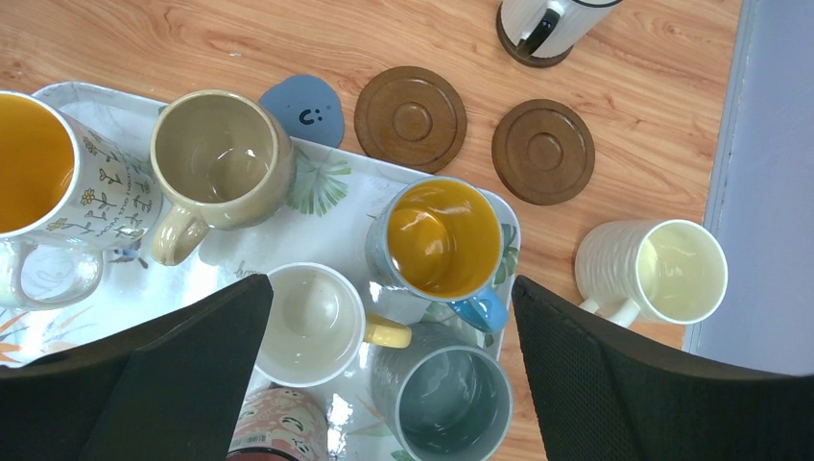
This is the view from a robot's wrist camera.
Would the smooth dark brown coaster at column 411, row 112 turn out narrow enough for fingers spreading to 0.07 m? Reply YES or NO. NO
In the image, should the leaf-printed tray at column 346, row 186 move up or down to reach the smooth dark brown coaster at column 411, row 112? up
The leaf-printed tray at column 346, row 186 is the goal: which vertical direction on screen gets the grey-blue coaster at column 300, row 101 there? down
